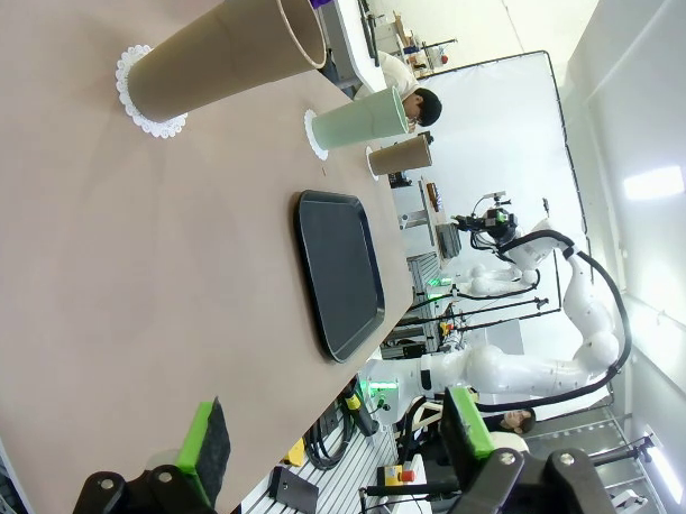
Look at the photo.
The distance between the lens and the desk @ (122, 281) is 10 in.
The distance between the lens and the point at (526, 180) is 112 in.
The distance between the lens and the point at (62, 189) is 9 in.
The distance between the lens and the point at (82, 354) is 9 in.
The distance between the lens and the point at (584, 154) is 137 in.
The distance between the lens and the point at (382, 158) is 42 in.
